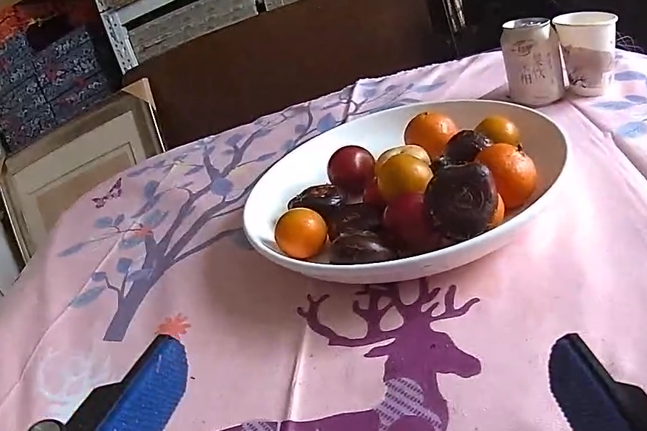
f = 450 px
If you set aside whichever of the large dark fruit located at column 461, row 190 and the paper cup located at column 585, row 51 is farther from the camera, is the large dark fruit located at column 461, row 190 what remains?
yes
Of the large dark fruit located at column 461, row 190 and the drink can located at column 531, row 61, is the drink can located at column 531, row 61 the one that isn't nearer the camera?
yes
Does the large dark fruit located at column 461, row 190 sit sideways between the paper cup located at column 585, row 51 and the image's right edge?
no
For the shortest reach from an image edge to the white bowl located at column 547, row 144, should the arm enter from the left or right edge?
right
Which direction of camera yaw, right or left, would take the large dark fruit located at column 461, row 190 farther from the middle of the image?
left
